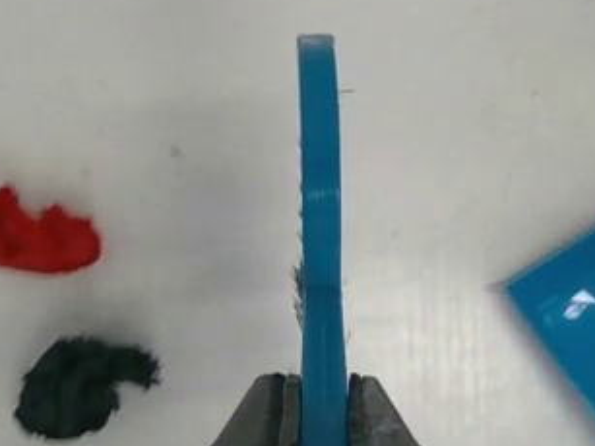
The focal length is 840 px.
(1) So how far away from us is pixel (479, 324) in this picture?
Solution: 12.5 inches, roughly.
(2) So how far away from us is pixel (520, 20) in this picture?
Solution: 12.9 inches, roughly.
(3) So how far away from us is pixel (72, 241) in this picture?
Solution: 12.2 inches, roughly.
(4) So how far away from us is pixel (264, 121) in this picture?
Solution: 12.8 inches, roughly.
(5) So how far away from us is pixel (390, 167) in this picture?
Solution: 12.7 inches, roughly.
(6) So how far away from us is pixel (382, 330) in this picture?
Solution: 12.5 inches, roughly.
